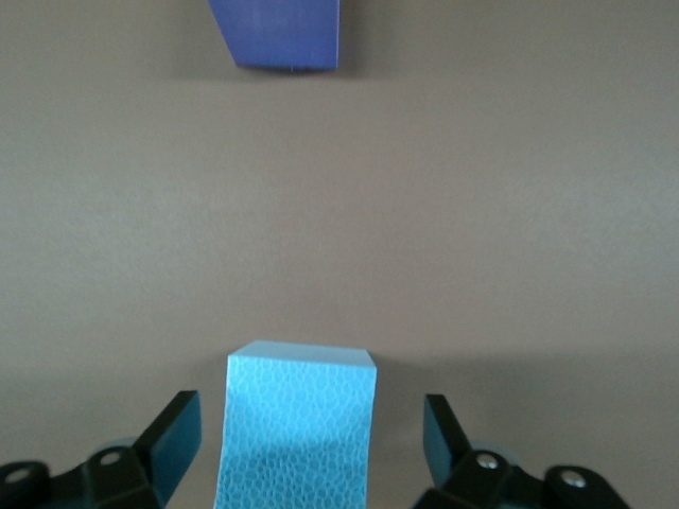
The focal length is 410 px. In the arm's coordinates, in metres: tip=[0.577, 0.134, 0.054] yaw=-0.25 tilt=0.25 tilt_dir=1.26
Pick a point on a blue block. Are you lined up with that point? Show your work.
Blue block: pixel (298, 419)
Going straight down, the gripper lands at: (315, 405)
Gap right in the image: about -0.006 m
Gap up in the image: about -0.004 m
Image right, in the arm's axes = (cos(yaw), sin(yaw)) = (cos(-0.25), sin(-0.25)) = (0.969, -0.247)
Image up, in the arm's axes = (-sin(yaw), cos(yaw)) = (0.247, 0.969)
Move = gap right * image right + gap up * image up = -0.006 * (0.969, -0.247) + (-0.004) * (0.247, 0.969) = (-0.007, -0.002) m
New position = tip + move = (0.577, 0.134) + (-0.007, -0.002) = (0.570, 0.132) m
Distance to move = sqrt((-0.007)^2 + (-0.002)^2) = 0.007 m
Lined up (within 0.02 m)? 0.007 < 0.02, so yes
